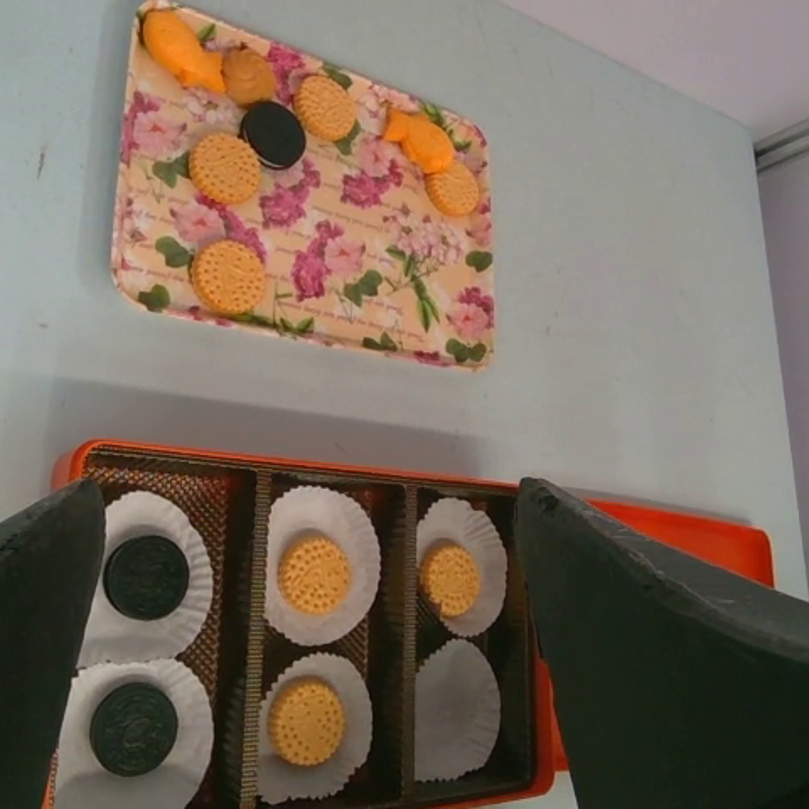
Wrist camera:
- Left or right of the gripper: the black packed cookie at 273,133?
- Left.
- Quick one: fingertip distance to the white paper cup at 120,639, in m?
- 0.285m.
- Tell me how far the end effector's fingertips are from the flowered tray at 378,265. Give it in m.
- 0.404m.
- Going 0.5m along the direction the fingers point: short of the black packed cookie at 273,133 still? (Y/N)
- N.
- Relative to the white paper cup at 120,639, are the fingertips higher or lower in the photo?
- Higher.
